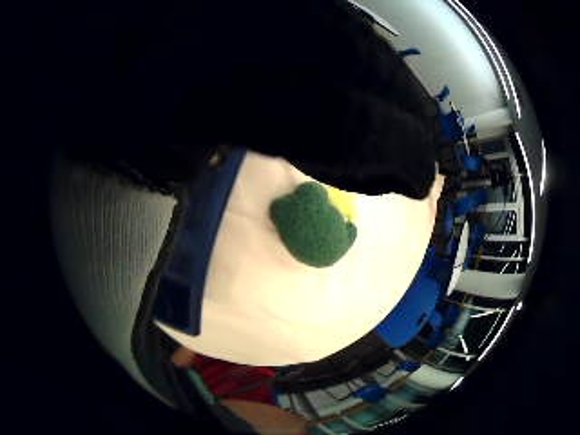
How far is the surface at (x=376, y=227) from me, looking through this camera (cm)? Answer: 32.8 cm
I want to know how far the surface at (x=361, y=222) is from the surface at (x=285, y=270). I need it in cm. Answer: 21.0 cm
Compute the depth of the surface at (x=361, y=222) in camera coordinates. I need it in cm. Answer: 31.1 cm
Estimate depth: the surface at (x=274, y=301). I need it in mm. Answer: 238 mm
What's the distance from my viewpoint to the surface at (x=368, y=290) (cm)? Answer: 32.8 cm
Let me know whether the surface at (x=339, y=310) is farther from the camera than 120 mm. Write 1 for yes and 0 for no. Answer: 1
